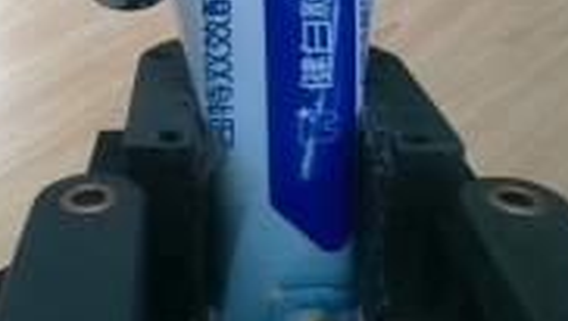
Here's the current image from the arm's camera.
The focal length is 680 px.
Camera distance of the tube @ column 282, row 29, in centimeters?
8.4 cm
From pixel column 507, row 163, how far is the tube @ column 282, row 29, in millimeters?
280 mm
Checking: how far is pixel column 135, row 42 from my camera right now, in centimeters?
37.4 cm
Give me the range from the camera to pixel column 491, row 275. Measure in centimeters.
7.0 cm
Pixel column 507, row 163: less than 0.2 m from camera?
no
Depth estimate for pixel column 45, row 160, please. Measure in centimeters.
31.5 cm
